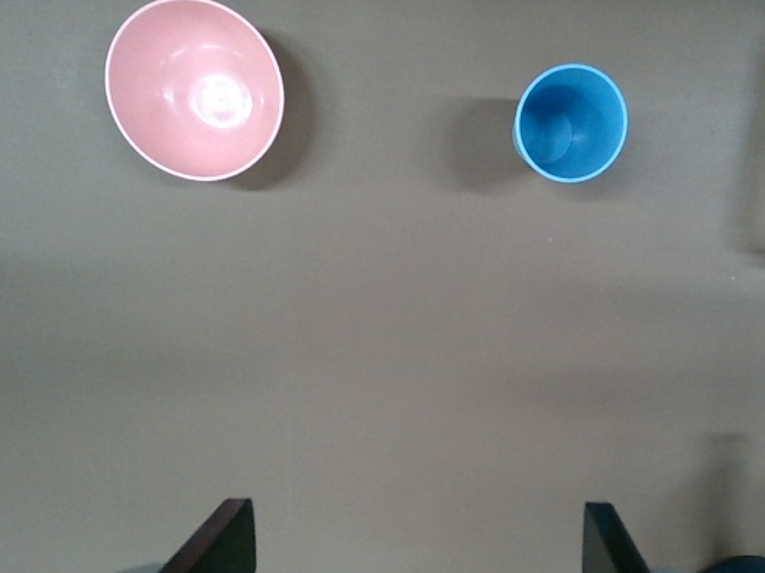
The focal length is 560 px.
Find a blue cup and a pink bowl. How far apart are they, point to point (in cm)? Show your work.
Blue cup: pixel (571, 116), depth ≈ 49.5 cm
Pink bowl: pixel (193, 77), depth ≈ 46.7 cm
Gap in the image plane ≈ 32.5 cm
Depth gap = 49.5 - 46.7 = 2.8 cm
Distance = √(gap in the image plane² + depth gap²) = √(32.5² + 2.8²) = 32.6 cm
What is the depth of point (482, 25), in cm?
48.3
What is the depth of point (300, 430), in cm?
56.2
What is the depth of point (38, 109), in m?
0.476
